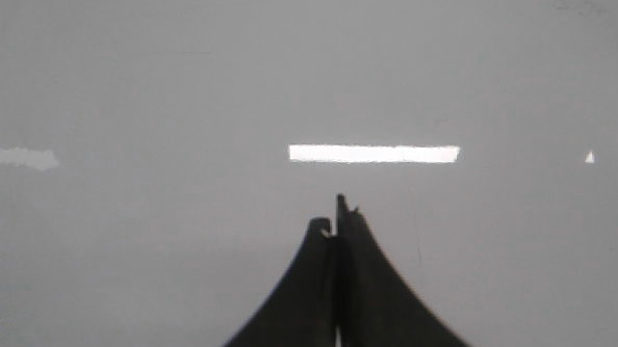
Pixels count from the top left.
On which side, left or right, of the fingers is the whiteboard located at (207,33)?
Left, no doubt.
Tool tip moves 0.59m along its heading. Still short of the whiteboard located at (207,33) afterwards? Answer yes or no.
No
